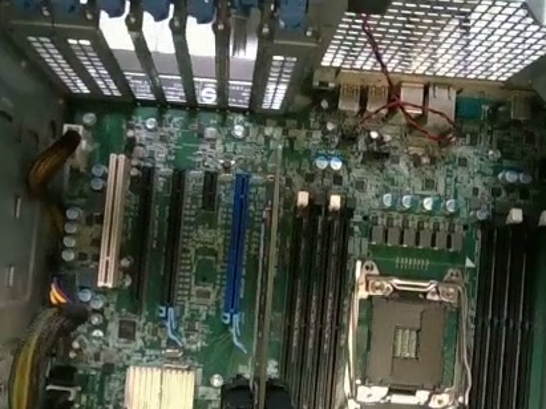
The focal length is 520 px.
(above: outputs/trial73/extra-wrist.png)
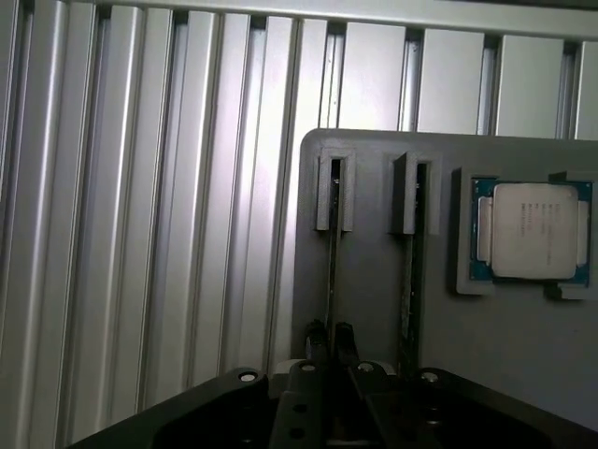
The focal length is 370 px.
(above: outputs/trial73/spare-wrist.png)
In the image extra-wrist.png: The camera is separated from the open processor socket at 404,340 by three hundred forty-five millimetres.
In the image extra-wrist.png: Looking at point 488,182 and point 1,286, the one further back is point 488,182.
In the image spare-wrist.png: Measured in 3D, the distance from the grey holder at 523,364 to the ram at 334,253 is one hundred five millimetres.
